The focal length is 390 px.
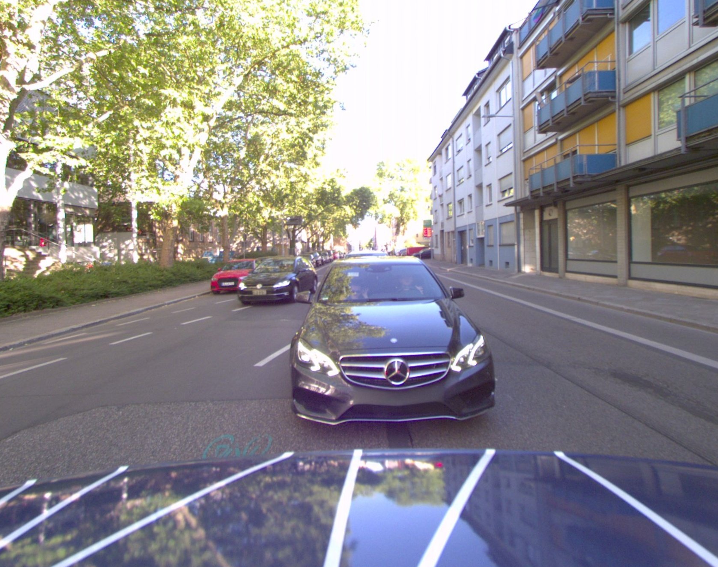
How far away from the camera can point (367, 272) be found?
5178 mm

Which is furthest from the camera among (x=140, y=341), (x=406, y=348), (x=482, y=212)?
(x=482, y=212)

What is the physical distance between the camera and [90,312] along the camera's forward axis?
39.0 ft

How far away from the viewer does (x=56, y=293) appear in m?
12.0

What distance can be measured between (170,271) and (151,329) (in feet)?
32.4

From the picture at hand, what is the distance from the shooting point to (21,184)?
1075cm

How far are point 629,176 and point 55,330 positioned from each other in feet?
52.3

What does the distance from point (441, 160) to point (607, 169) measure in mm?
31807

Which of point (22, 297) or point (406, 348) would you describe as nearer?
point (406, 348)

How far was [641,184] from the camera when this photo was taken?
1196cm

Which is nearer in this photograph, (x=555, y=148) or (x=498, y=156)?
(x=555, y=148)

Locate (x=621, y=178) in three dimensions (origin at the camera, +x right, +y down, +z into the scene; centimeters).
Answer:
(806, -325, 1179)

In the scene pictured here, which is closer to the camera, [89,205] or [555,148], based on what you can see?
[555,148]

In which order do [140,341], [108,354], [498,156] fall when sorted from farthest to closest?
[498,156] → [140,341] → [108,354]

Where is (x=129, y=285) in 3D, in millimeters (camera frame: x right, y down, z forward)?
(-8699, 49, 14898)

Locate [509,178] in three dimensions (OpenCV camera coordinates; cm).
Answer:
(889, -622, 2268)

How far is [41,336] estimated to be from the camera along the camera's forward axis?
880 centimetres

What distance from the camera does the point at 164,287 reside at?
17.3 m

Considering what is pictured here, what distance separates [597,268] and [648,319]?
21.8 ft

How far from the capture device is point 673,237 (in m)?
16.6

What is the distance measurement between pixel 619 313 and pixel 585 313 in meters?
0.74

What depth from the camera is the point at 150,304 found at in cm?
1358

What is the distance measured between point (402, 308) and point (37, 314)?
11.1 meters
